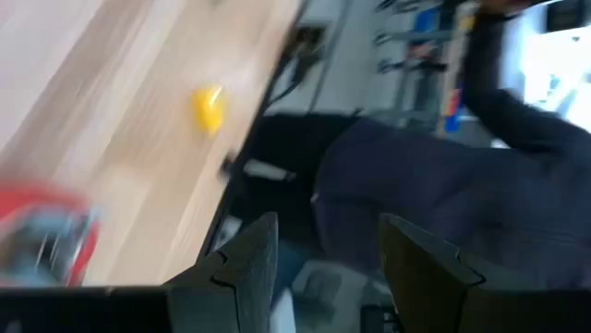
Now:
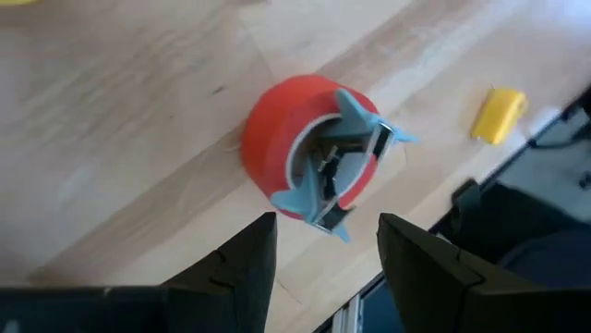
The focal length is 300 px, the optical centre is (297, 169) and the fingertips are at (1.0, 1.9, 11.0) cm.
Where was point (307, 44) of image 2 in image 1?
out of view
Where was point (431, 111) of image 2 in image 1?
[151, 138]
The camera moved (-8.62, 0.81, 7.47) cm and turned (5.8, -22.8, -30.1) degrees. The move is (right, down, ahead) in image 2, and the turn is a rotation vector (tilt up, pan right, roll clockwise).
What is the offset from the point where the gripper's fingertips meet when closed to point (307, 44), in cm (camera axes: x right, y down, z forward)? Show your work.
Match in image 1: out of view, so can't triangulate
Estimated depth ≈ 12.1 cm
Right of the camera = (x − centre x) × depth ÷ focal length = (307 − 297) × 12.1 ÷ 300 = 0.4 cm
Down from the camera = (y − centre y) × depth ÷ focal length = (44 − 169) × 12.1 ÷ 300 = -5.0 cm
Offset = (right, down, depth) − fingertips = (0.4, -5.0, 12.1) − (1.0, 1.9, 11.0) = (-0.6, -6.9, 1.1) cm
Between the fingers? no
